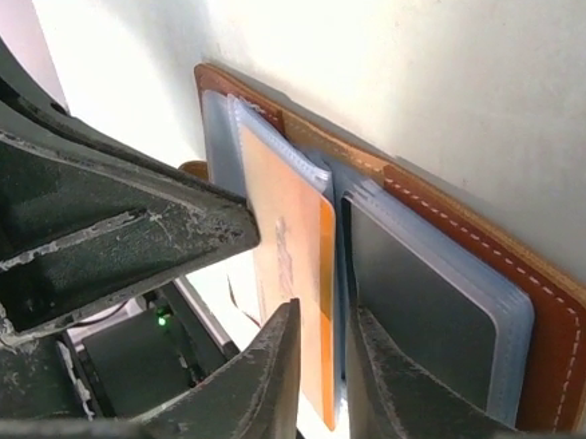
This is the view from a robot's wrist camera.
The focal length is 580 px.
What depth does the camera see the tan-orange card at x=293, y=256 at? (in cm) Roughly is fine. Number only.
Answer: 17
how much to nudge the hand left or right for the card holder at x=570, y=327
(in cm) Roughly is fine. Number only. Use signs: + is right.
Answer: 4
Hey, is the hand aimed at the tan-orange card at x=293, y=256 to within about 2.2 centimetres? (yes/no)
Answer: yes
